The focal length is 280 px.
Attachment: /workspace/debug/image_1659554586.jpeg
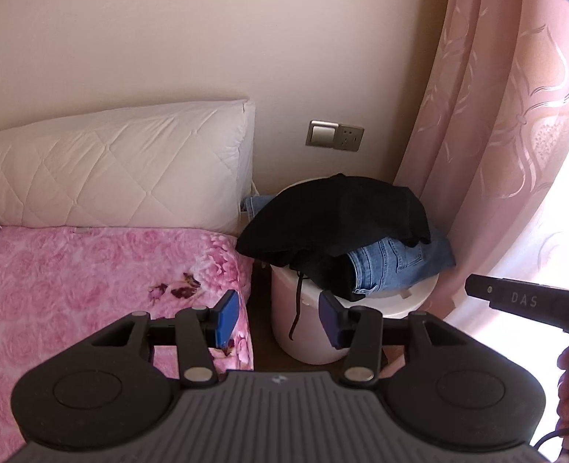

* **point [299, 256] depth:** 53.9 centimeters.
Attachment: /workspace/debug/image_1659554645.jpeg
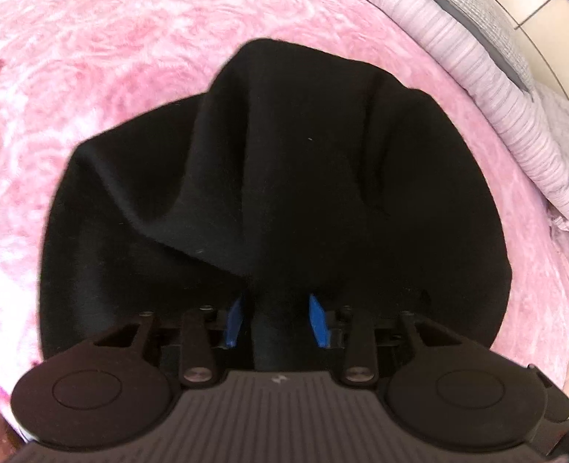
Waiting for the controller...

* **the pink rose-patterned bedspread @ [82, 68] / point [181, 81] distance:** 12.2 centimeters.
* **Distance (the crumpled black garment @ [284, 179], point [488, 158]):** 51.9 centimeters.
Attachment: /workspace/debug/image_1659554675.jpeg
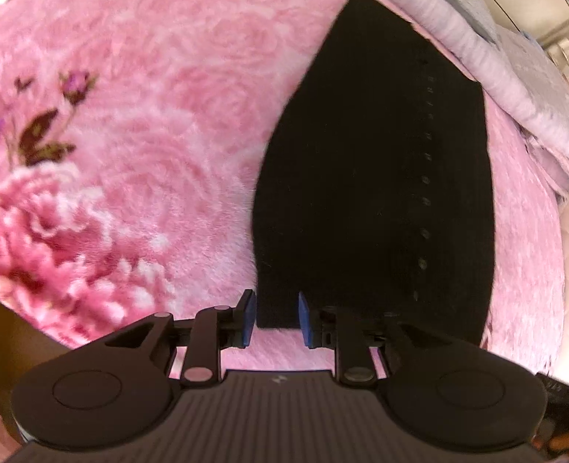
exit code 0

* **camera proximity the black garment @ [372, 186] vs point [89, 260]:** Point [89, 260].
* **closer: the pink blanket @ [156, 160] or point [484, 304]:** The pink blanket @ [156, 160].
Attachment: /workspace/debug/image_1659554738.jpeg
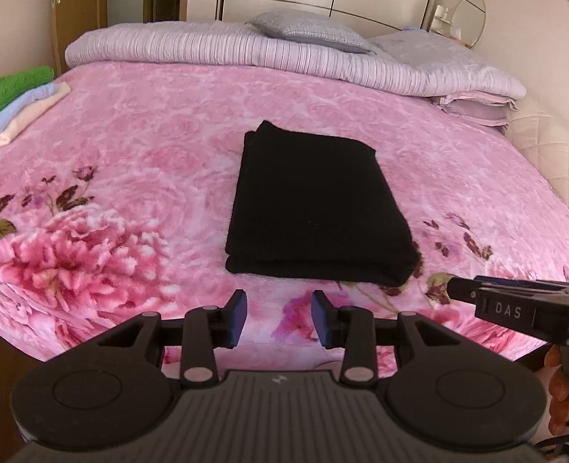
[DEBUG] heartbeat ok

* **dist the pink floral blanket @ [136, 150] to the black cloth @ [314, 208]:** 32.7 centimeters.
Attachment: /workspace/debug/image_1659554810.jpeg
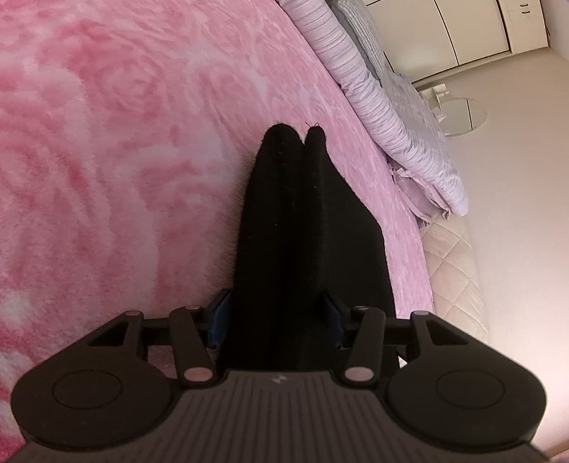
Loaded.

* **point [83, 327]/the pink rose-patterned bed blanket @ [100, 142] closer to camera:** Point [83, 327].
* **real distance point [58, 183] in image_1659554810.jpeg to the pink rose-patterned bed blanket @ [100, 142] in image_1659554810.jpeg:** 3.5 centimeters.
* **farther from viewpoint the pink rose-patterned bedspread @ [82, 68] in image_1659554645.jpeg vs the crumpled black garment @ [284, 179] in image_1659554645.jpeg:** The pink rose-patterned bedspread.
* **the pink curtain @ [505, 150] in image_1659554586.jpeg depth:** 41.6 centimeters.
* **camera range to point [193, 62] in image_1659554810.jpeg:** 20.2 centimeters.
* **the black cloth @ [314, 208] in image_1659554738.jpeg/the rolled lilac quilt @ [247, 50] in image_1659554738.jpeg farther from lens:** The rolled lilac quilt.
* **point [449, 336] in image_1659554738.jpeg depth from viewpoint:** 7.3 centimeters.
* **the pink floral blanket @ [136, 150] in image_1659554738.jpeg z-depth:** 40.9 centimeters.
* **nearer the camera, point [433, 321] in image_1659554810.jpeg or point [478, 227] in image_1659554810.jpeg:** Point [433, 321] in image_1659554810.jpeg.
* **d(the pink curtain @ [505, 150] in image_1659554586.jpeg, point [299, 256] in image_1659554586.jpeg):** 49.4 centimeters.
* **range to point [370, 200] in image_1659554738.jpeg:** 32.2 centimeters.
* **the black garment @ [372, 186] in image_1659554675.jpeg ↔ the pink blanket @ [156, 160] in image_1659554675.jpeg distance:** 20.8 centimeters.
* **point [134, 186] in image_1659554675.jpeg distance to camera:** 18.9 centimeters.
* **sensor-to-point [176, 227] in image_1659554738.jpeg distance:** 30.9 centimeters.
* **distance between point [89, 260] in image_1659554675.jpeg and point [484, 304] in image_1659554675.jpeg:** 48.1 centimeters.
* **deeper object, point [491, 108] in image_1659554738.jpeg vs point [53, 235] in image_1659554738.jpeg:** Point [491, 108] in image_1659554738.jpeg.
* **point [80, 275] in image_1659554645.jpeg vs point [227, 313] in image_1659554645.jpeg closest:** Point [227, 313] in image_1659554645.jpeg.
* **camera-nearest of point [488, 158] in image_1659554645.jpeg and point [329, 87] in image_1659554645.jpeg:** Point [329, 87] in image_1659554645.jpeg.
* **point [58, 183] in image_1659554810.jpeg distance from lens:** 8.8 centimeters.
